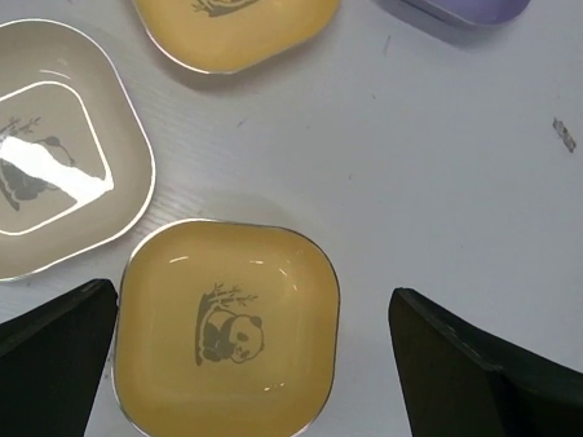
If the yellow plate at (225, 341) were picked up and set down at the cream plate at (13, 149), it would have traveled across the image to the left.
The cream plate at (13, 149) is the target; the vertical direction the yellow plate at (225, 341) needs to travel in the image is up.
